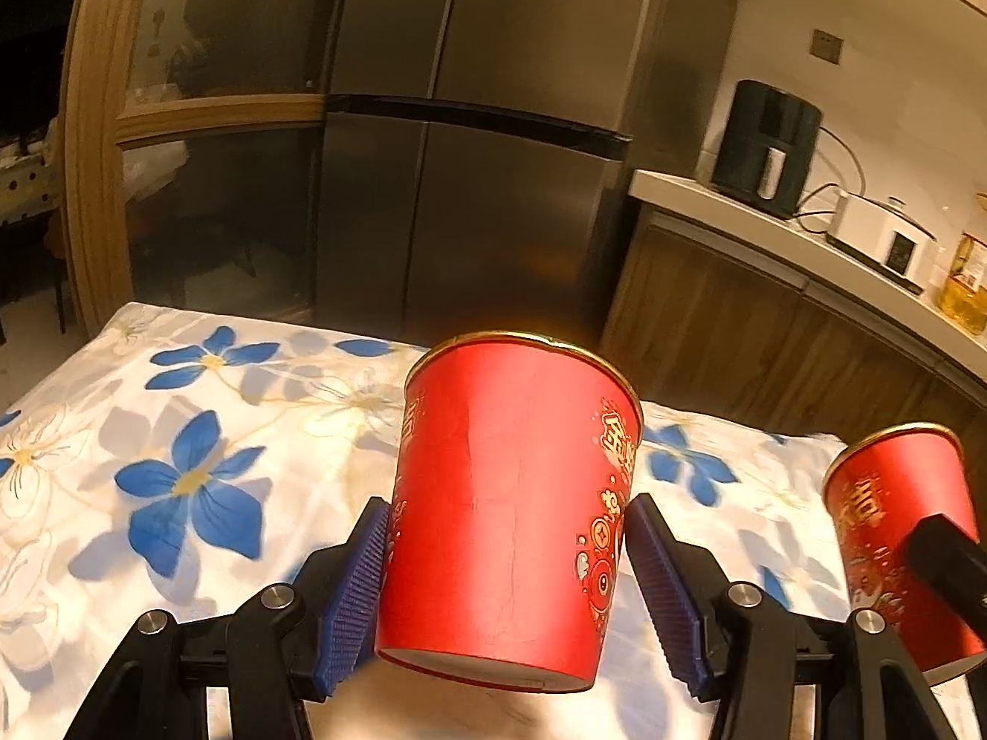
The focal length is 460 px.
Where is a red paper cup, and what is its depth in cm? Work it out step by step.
Pixel: (522, 429)
Edges: (394, 489), (621, 530)
Size in pixels = sqrt((621 - 394)^2 + (530 - 489)^2) = 231 px
Physical size ≈ 5.6 cm
Distance = focal length * physical size / size in pixels = 460 * 5.6 / 231 = 11.2 cm
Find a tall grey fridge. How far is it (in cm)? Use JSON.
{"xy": [519, 57], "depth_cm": 58.7}
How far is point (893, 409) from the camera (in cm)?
59.8
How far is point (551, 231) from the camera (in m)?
0.701
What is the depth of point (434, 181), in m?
0.771
